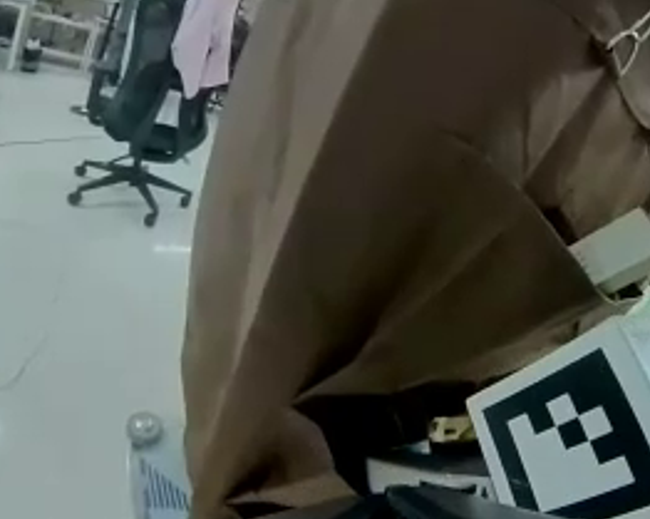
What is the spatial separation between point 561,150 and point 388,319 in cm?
13.1

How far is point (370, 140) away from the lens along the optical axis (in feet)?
0.519

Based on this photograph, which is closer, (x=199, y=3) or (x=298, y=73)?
(x=298, y=73)

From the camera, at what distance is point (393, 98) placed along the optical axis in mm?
151

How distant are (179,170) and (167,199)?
35.7 cm

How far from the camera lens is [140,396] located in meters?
0.858

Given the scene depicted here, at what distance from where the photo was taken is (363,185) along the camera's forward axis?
0.166 metres

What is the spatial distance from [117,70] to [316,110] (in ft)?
5.981

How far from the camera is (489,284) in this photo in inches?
6.20

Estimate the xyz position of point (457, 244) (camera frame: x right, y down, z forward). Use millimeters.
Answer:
(58, -7, 158)

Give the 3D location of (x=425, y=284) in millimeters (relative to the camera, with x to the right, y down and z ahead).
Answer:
(47, 11, 170)

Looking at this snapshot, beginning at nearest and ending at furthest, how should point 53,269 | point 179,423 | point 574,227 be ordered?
point 574,227 → point 179,423 → point 53,269

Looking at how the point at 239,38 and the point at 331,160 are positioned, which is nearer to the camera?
the point at 331,160

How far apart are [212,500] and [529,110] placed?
363 millimetres

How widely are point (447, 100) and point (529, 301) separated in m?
0.098

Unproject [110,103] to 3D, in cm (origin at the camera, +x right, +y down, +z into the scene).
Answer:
(-92.7, -67.8, 147.9)

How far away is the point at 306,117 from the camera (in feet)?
0.584

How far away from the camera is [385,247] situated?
0.174m

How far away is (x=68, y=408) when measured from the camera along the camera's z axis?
754 mm

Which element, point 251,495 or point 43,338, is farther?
point 43,338

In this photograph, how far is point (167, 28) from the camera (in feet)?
4.361

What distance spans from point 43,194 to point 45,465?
4.538 ft

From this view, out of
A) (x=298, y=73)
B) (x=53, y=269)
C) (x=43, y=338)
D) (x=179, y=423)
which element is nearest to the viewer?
(x=298, y=73)
